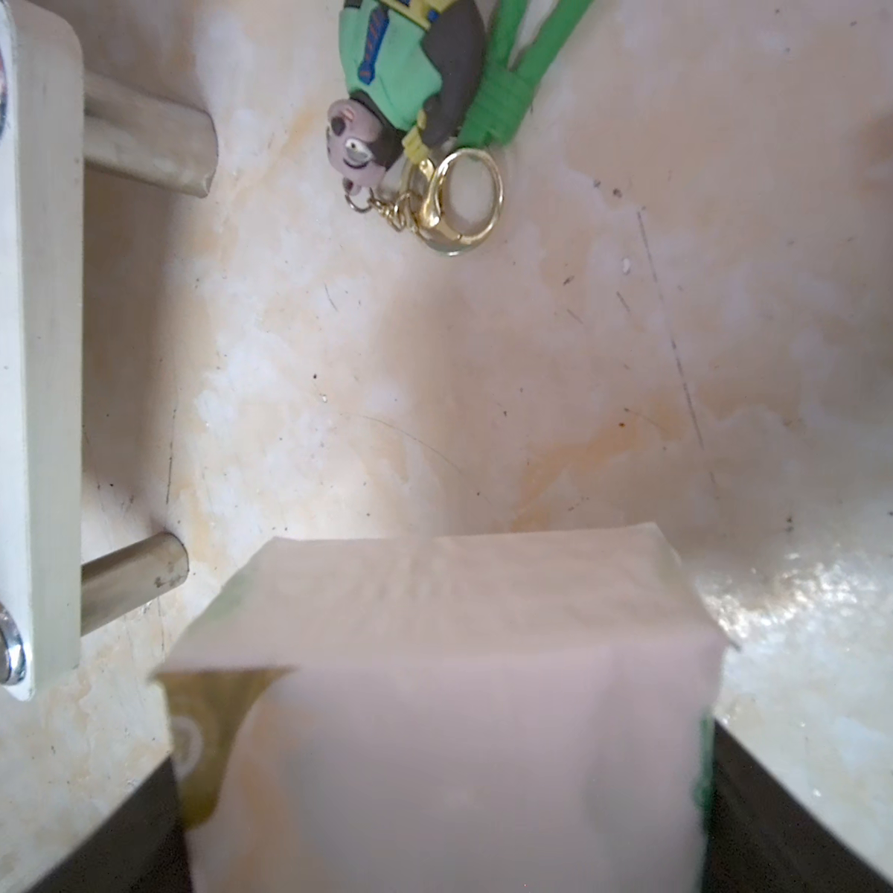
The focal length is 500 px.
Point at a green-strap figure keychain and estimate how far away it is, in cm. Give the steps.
Pixel: (436, 88)
Edge pixels: (340, 50), (519, 127)
Apparent span = √((519 - 340)² + (127 - 50)²) = 195 px
True span ≈ 5.2 cm
Depth = focal length × true span / apparent span = 500 × 5.2 / 195 = 13.3 cm
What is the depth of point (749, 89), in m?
0.112
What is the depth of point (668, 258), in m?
0.125
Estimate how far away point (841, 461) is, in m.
0.118
